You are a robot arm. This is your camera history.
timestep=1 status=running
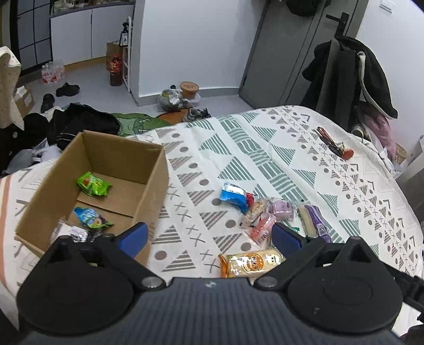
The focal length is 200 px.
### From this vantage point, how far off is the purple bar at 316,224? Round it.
About 30 cm

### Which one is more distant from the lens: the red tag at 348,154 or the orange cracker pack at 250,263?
The red tag

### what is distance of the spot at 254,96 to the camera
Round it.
About 155 cm

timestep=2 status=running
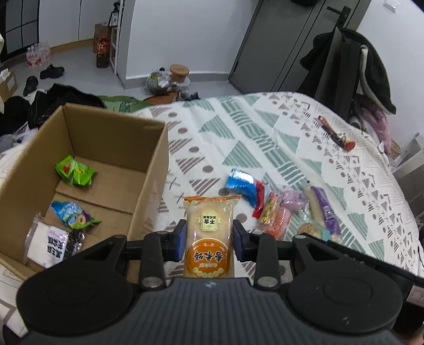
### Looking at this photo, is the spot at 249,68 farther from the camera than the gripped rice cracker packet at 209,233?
Yes

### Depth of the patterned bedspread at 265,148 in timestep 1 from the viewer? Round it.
About 46 cm

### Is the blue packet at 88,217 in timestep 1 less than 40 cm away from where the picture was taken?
Yes

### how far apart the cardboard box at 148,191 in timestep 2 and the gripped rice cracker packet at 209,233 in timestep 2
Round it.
About 7 cm

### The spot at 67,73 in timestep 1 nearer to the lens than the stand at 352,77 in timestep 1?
No

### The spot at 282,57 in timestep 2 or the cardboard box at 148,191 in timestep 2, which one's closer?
The cardboard box at 148,191 in timestep 2

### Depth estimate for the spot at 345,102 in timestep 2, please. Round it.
About 56 cm

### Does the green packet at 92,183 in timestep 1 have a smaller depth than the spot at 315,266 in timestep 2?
No

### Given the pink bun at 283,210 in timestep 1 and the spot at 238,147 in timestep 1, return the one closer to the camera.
The pink bun at 283,210 in timestep 1

